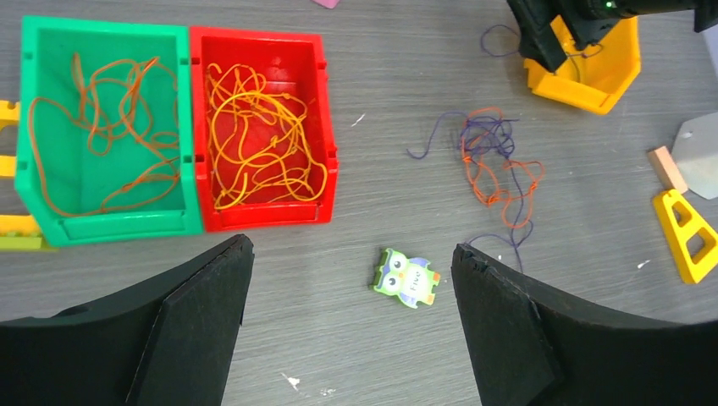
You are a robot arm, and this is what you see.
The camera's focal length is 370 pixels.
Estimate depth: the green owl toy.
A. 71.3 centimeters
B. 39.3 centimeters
B. 39.3 centimeters

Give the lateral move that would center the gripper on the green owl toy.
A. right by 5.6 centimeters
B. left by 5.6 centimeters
A. right by 5.6 centimeters

